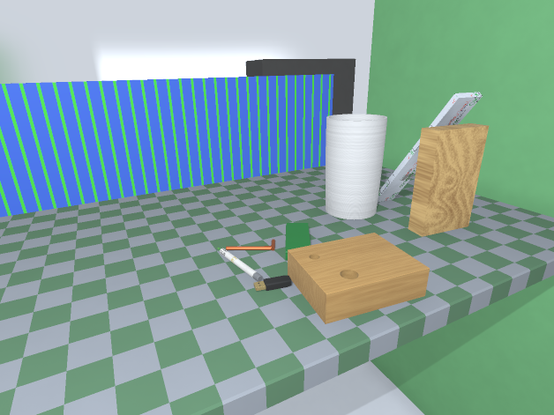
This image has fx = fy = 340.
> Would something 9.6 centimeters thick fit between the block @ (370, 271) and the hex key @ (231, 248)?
Nope.
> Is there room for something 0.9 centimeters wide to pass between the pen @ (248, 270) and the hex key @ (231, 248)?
Nope.
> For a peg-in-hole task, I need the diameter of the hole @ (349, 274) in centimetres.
2.0 centimeters.
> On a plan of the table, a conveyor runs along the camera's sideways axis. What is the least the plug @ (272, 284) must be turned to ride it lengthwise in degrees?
16 degrees.
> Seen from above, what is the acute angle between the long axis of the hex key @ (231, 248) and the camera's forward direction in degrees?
88 degrees.
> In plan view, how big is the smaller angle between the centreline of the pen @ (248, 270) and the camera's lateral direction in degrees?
52 degrees.
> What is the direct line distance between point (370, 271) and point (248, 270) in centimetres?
15.1 centimeters.
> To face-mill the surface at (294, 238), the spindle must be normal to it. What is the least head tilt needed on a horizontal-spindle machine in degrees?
90 degrees.
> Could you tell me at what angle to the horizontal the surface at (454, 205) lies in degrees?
90 degrees.
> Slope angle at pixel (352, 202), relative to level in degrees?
88 degrees.
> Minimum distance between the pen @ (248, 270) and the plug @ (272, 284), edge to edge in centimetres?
0.7 centimeters.
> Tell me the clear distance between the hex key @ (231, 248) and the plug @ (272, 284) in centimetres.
8.0 centimeters.
